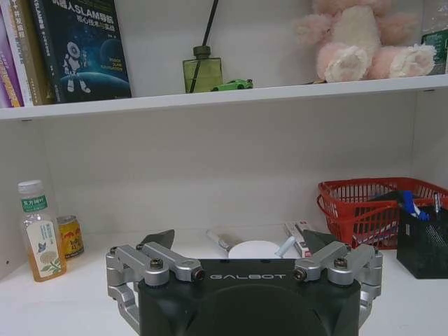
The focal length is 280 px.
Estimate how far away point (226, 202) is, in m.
0.744
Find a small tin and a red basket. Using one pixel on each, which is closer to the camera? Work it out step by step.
Small tin: pixel (68, 225), depth ≈ 63.2 cm
Red basket: pixel (358, 220), depth ≈ 56.1 cm
Depths: 56.1 < 63.2
Answer: red basket
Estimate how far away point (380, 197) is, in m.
0.693
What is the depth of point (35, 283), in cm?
55.3
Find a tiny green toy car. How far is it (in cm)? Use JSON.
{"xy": [239, 84], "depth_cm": 50.7}
